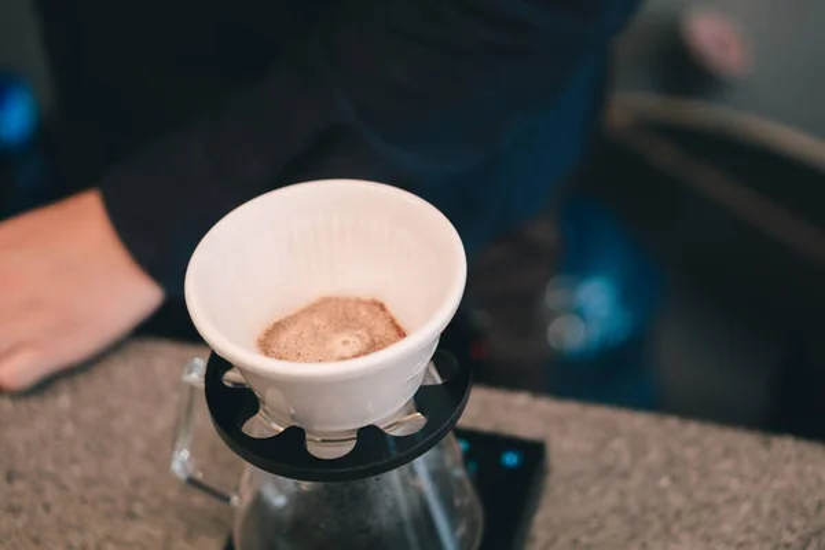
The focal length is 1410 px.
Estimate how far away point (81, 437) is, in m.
0.770
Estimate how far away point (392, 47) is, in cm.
79.1
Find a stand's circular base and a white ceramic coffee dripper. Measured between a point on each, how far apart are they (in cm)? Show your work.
Stand's circular base: pixel (367, 437), depth ≈ 59.8 cm
White ceramic coffee dripper: pixel (321, 266), depth ≈ 63.8 cm
Offset across the image ≈ 7.6 cm
Depth offset = 63.8 - 59.8 = 4.0 cm
Straight-line distance = sqrt(offset across the image^2 + depth offset^2) = sqrt(7.6^2 + 4.0^2) = 8.6 cm
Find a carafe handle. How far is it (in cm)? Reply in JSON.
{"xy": [187, 432], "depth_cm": 67.7}
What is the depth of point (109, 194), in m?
0.795
